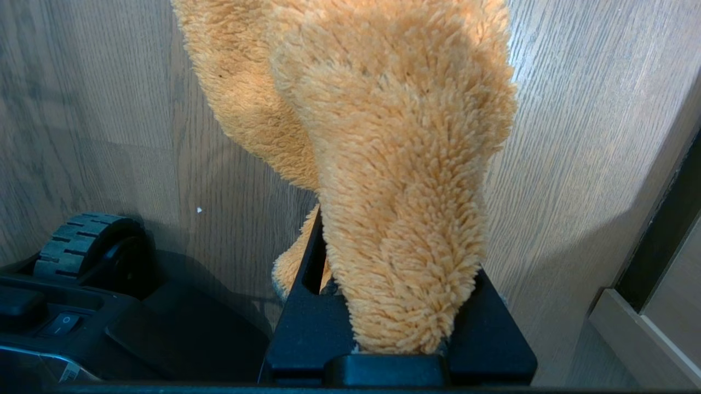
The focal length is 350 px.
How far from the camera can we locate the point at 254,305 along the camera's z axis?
52.7 centimetres

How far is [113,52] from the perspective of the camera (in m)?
0.406

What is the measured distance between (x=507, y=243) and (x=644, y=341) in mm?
187

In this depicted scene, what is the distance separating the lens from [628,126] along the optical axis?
0.391 meters

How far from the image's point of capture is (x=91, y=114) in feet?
1.439

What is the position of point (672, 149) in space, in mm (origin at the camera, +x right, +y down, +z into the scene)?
(370, -56, 397)

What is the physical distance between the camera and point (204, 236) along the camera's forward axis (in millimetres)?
490

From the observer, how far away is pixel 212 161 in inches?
17.57

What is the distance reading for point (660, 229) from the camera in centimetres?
42.0

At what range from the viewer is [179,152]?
1.464ft

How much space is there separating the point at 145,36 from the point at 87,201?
252 millimetres

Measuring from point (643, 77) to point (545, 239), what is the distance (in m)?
0.209

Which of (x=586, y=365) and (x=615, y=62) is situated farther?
(x=586, y=365)

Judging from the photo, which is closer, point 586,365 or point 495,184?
point 495,184

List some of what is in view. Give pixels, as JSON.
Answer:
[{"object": "cloth", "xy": [383, 153]}]

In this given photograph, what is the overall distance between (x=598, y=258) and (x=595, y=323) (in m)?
0.102

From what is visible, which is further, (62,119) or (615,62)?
(62,119)

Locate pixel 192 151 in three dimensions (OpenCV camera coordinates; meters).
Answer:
(-0.202, -0.060, 0.444)
